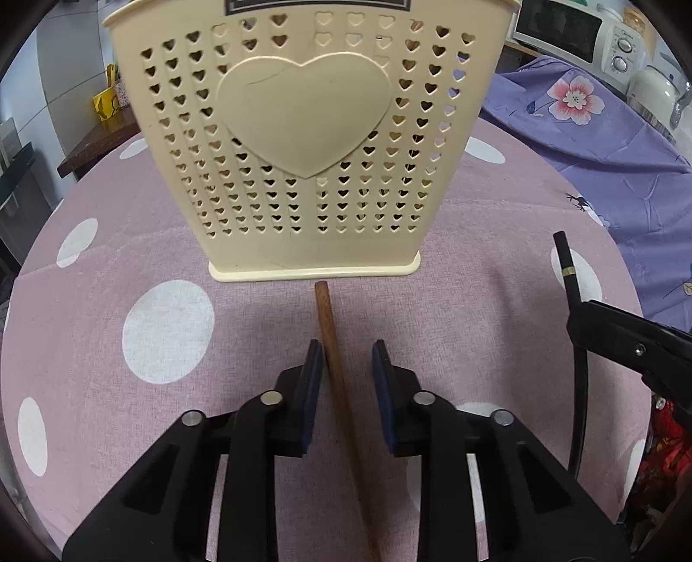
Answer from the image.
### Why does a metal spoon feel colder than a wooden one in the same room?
Metal conducts heat away from your hand faster than wood does, so it feels colder even at the same temperature.

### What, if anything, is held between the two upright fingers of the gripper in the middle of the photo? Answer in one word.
Nothing

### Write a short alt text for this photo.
A black robotic gripper reaches over a brown wooden stick on a pink cloth with white dots, in front of a cream plastic basket.

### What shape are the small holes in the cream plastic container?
The small holes are heart-shaped.

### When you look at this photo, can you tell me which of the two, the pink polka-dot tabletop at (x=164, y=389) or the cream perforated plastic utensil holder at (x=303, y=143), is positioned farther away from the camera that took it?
the pink polka-dot tabletop

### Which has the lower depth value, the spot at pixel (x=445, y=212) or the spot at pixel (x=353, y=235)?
the spot at pixel (x=353, y=235)

